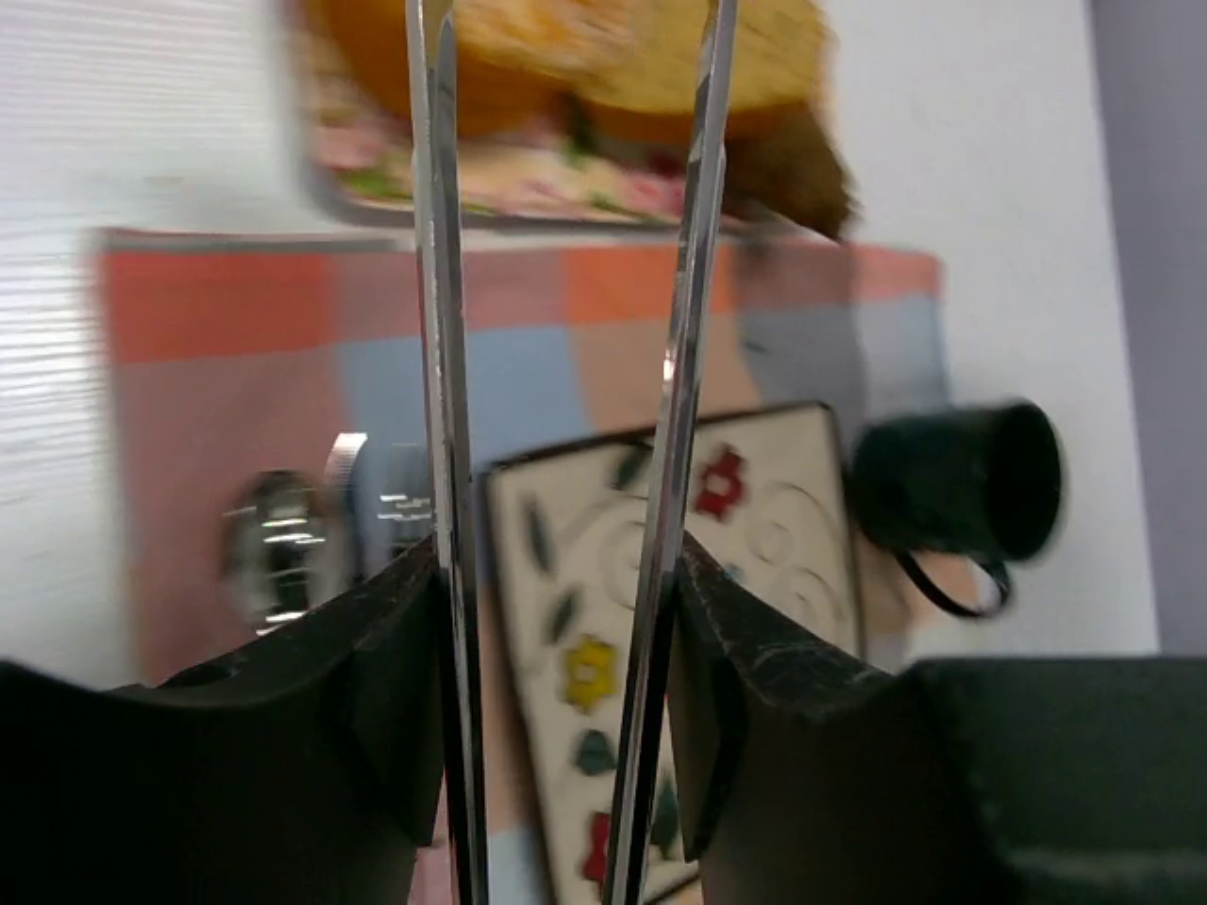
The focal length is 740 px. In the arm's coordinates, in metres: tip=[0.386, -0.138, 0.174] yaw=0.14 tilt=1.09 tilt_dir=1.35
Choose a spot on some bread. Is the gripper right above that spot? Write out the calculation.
Bread: at (638, 98)
Spot straight below the gripper: (349, 534)
Gap right in the picture ~ 0.100 m
Gap up in the picture ~ 0.183 m
Picture right, in the arm's axes = (cos(yaw), sin(yaw)) = (cos(0.14), sin(0.14)) = (0.990, 0.140)
Picture up, in the arm's axes = (-sin(yaw), cos(yaw)) = (-0.140, 0.990)
Move = gap right * picture right + gap up * picture up = 0.100 * (0.990, 0.140) + 0.183 * (-0.140, 0.990) = (0.073, 0.195) m
Target = tip + move = (0.386, -0.138) + (0.073, 0.195) = (0.459, 0.057) m
Length of the move = sqrt(0.073**2 + 0.195**2) = 0.208 m
Lined up (within 0.02 m)? 0.208 >= 0.02, so no
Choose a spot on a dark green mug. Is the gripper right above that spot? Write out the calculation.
Dark green mug: at (966, 481)
Spot straight below the gripper: (349, 534)
Gap right in the picture ~ 0.288 m
Gap up in the picture ~ 0.028 m
Picture right, in the arm's axes = (cos(yaw), sin(yaw)) = (cos(0.14), sin(0.14)) = (0.990, 0.140)
Picture up, in the arm's axes = (-sin(yaw), cos(yaw)) = (-0.140, 0.990)
Move = gap right * picture right + gap up * picture up = 0.288 * (0.990, 0.140) + 0.028 * (-0.140, 0.990) = (0.281, 0.068) m
Target = tip + move = (0.386, -0.138) + (0.281, 0.068) = (0.667, -0.070) m
Length of the move = sqrt(0.281**2 + 0.068**2) = 0.289 m
Lined up (within 0.02 m)? 0.289 >= 0.02, so no
